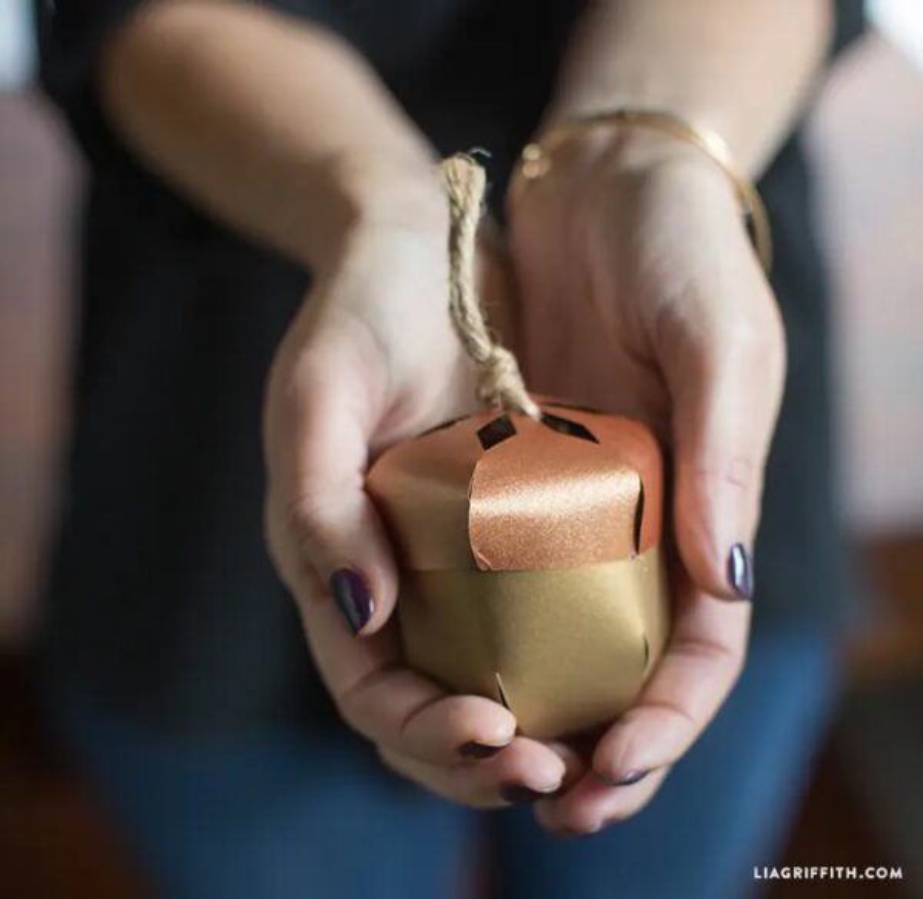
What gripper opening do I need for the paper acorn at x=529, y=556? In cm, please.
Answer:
6 centimeters
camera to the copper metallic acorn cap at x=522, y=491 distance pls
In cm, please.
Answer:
40 centimeters
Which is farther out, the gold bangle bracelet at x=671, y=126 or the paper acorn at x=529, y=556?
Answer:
the gold bangle bracelet
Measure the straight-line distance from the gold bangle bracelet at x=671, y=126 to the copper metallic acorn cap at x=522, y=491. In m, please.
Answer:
0.13 meters
